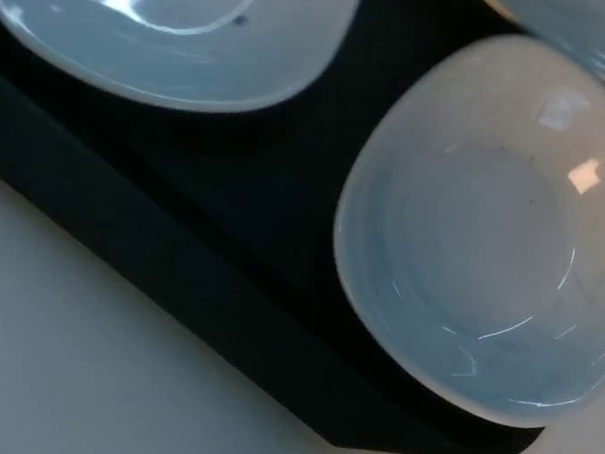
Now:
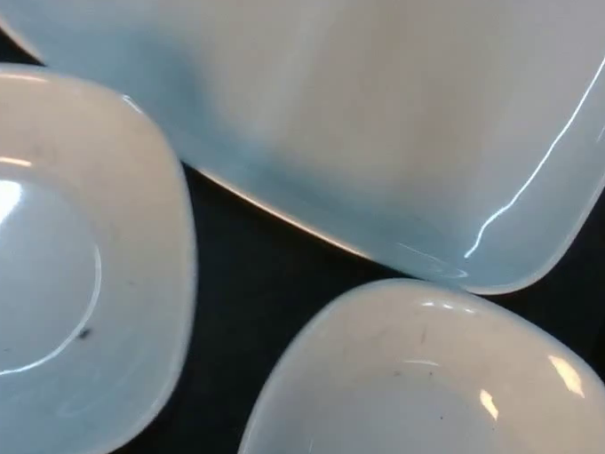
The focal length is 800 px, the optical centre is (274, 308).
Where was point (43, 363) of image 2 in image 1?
[198, 33]
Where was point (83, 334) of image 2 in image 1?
[239, 20]
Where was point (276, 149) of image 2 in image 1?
out of view
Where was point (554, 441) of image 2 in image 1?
out of view
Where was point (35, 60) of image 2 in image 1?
out of view
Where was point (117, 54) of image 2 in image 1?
out of view
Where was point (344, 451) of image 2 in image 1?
[440, 201]
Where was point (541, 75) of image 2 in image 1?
out of view
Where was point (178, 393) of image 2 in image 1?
[307, 101]
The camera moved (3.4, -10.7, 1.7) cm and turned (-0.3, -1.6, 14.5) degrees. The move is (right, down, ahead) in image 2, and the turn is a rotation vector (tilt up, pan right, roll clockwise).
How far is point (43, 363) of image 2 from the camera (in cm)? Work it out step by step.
In image 1: (198, 33)
Lens distortion: small
Corrected for the turn = (198, 33) rotated by (0.3, 1.6, -14.5) degrees = (153, 54)
Shift in y = 54 − 363 = -309 px
Pixels from centre = 54 − 308 = -254 px
Depth = (focal length × move down − pixels from centre × move ahead) / shift = (800 × (-10.7) − (-254) × 1.7) / (-309) = (-8560 − (-431.8)) / (-309) = -8128.2 / (-309) = 26.3 cm
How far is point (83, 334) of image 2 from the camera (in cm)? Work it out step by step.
In image 1: (239, 20)
Lens distortion: small
Corrected for the turn = (239, 20) rotated by (0.3, 1.6, -14.5) degrees = (190, 31)
Shift in y = 31 − 334 = -303 px
Pixels from centre = 31 − 308 = -277 px
Depth = (focal length × move down − pixels from centre × move ahead) / shift = (800 × (-10.7) − (-277) × 1.7) / (-303) = (-8560 − (-470.9)) / (-303) = -8089.1 / (-303) = 26.7 cm
